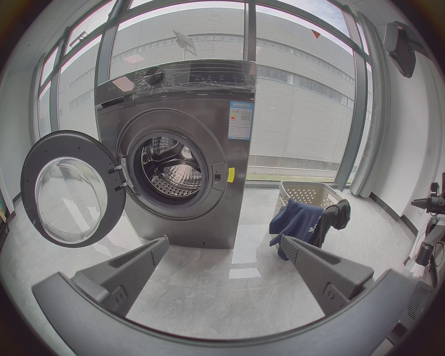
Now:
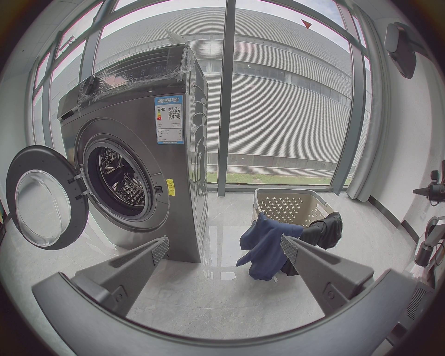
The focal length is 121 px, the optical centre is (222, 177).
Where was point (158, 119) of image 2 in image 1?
[231, 118]
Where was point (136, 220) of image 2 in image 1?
[181, 209]
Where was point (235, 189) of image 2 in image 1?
[250, 185]
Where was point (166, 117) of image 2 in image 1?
[238, 118]
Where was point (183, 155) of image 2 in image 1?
[247, 149]
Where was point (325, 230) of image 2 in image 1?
[338, 212]
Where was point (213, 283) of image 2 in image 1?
[246, 266]
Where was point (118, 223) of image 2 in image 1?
[158, 214]
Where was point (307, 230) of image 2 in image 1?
[325, 212]
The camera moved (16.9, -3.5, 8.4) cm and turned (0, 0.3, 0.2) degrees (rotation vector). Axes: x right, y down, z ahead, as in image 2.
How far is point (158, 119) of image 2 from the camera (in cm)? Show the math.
Same point in image 1: (231, 118)
Lens distortion: too large to triangulate
Depth by eye ≈ 23.8 cm
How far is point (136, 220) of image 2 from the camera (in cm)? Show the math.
Same point in image 1: (181, 209)
Lens distortion: too large to triangulate
Depth by eye ≈ 39.6 cm
